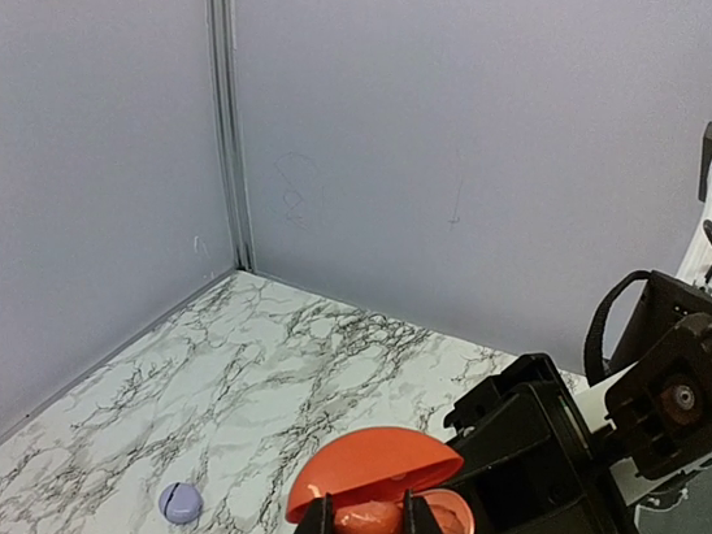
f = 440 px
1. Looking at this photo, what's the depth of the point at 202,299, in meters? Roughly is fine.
I'd estimate 0.80 m.
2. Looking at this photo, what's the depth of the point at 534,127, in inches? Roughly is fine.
Maybe 22 in.
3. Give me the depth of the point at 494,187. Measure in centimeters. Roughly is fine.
It's roughly 62 cm from the lens.
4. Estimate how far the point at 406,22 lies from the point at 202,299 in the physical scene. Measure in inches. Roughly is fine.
About 23 in apart.
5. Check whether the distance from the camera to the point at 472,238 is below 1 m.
Yes
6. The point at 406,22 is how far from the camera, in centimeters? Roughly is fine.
57 cm or so.
